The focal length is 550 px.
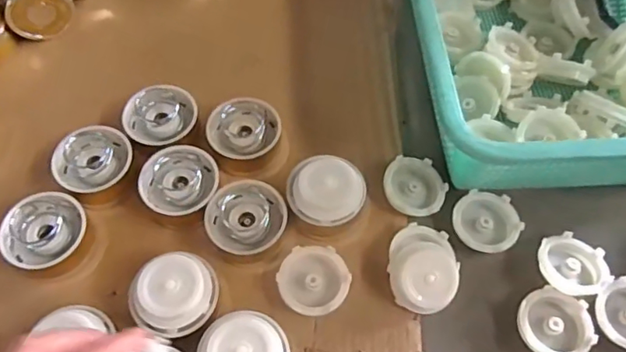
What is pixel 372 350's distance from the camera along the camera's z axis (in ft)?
1.443

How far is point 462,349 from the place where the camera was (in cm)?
45.0

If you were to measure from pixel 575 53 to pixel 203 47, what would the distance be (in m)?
0.396

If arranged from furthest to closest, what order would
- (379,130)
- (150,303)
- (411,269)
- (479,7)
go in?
(479,7) → (379,130) → (411,269) → (150,303)

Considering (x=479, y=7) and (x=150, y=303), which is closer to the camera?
(x=150, y=303)

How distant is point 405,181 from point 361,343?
15.0 cm

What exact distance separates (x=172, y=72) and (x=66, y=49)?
119 millimetres

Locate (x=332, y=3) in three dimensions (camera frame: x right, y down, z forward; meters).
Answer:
(0.023, -0.197, 0.633)

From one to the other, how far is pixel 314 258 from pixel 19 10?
1.277 feet

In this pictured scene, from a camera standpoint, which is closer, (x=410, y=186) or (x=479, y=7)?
(x=410, y=186)

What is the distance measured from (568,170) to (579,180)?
1.8 centimetres

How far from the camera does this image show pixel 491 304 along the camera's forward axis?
1.535 ft

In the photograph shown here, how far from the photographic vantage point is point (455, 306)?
18.35 inches

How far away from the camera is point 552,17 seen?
60.7cm

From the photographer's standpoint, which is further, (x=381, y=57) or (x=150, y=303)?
(x=381, y=57)

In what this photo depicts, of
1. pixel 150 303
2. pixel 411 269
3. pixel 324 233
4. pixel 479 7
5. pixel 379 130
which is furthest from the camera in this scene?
pixel 479 7

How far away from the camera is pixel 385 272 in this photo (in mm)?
469

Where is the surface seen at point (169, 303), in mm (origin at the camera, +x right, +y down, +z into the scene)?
(-106, 94, 407)

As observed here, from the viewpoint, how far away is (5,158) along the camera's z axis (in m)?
0.520

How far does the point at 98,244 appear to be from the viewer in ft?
1.567

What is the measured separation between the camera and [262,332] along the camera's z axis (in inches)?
15.76

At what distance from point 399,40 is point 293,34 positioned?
11.5 cm

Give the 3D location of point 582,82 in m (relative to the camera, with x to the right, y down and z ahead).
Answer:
(0.269, -0.094, 0.552)
